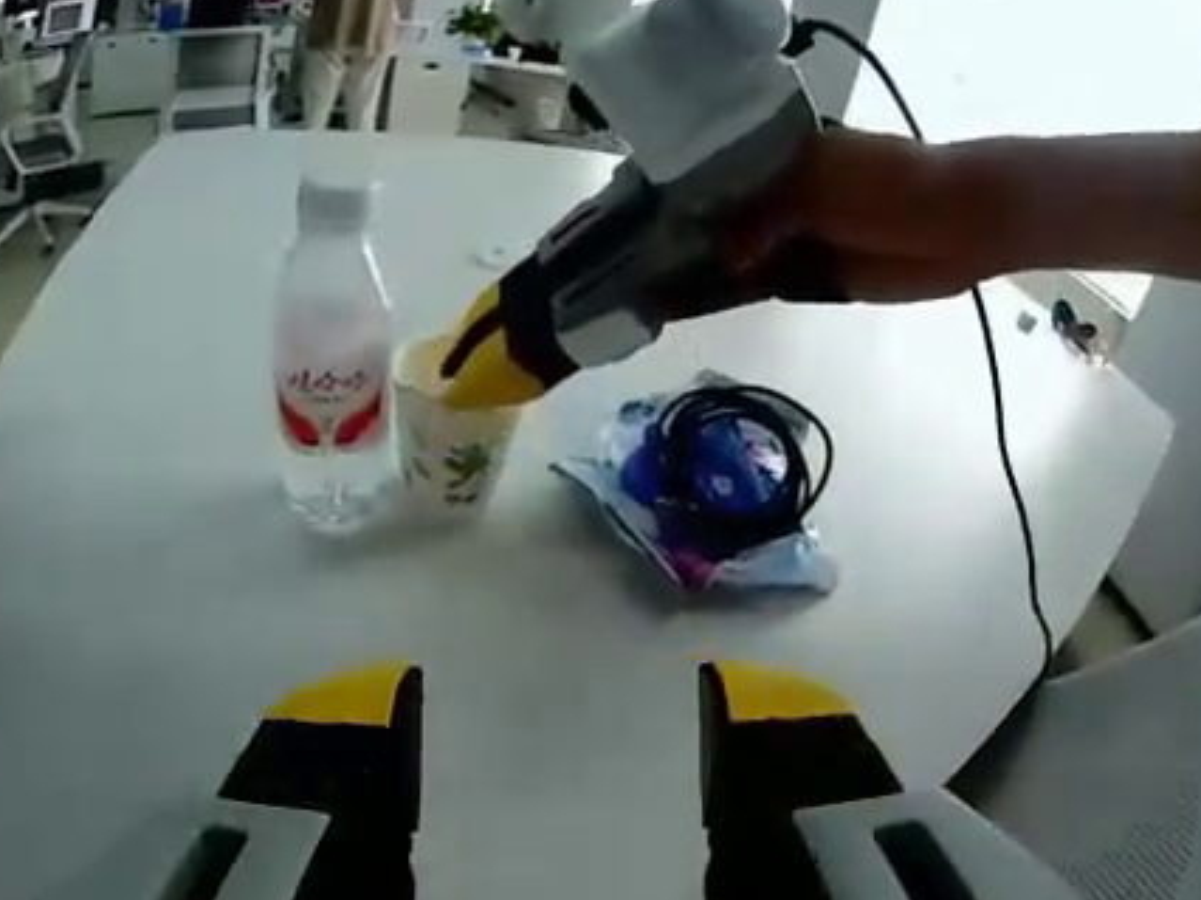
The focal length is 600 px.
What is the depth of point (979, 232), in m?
0.167
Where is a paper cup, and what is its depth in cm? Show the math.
Position in the image: (452, 452)
Endpoints: (398, 428), (511, 428)
Size in the image = 511 - 398 = 113 px
Real size ≈ 5.3 cm
Distance = focal length * real size / size in the image = 600 * 5.3 / 113 = 28.1 cm
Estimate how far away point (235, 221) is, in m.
0.560
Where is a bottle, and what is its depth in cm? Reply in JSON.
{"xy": [334, 325], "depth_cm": 21.6}
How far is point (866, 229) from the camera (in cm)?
18.1
